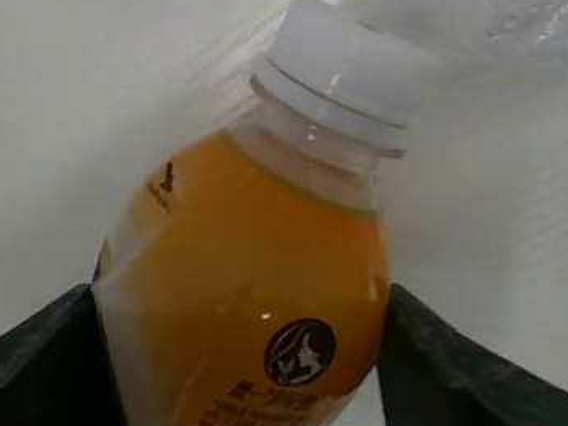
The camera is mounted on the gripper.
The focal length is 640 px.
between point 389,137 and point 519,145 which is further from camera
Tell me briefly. Probably point 519,145.
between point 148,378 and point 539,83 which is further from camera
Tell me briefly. Probably point 539,83.
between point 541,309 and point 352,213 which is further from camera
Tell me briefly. Probably point 541,309.
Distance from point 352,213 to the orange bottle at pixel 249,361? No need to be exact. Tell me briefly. I get 3 cm.
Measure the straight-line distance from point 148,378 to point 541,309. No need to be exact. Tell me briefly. It comes to 10 cm.
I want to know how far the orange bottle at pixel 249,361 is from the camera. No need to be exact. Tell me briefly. It's roughly 11 cm from the lens.
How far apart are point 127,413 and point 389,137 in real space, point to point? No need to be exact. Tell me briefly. approx 7 cm
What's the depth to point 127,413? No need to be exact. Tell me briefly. Depth: 12 cm.
